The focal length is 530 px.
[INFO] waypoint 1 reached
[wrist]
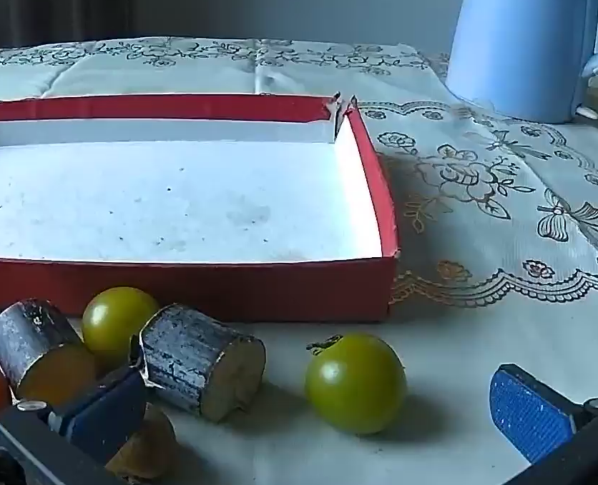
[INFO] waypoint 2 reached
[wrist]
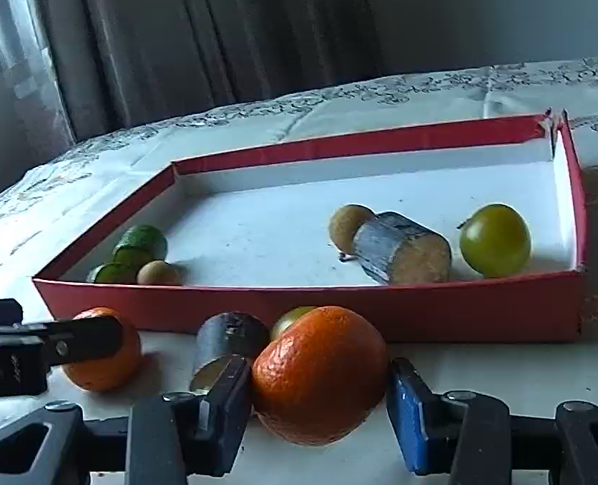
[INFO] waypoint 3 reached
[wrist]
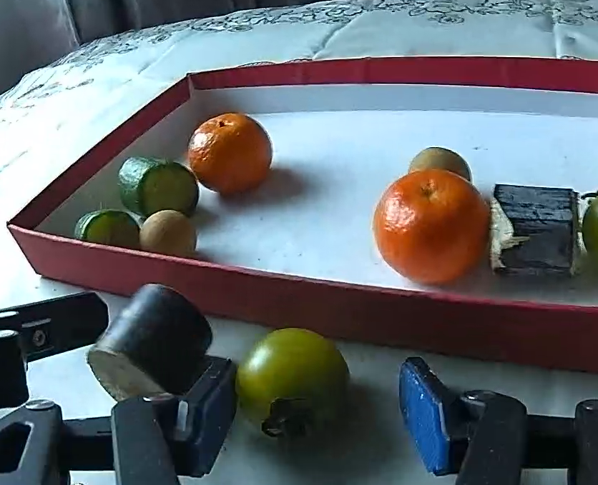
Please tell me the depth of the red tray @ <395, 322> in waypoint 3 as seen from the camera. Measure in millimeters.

165 mm

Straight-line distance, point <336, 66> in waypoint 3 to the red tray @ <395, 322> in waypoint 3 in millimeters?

212 mm

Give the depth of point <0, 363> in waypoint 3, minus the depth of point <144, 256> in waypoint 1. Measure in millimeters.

-136 mm

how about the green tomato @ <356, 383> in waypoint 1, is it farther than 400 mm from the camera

No

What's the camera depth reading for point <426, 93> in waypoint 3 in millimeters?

308 mm

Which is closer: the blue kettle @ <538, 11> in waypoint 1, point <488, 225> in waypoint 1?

Point <488, 225> in waypoint 1

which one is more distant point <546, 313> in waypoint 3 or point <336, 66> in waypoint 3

Point <336, 66> in waypoint 3

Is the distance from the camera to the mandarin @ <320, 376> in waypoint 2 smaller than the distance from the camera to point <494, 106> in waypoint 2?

Yes

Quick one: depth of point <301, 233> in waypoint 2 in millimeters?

345 mm

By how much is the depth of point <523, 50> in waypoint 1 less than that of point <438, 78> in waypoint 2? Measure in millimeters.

167 mm

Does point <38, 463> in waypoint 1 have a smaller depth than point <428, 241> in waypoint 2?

Yes

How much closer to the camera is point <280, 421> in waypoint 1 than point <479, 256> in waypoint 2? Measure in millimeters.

54 mm

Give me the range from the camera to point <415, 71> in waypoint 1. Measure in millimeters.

587 mm

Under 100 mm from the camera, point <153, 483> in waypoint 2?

Yes

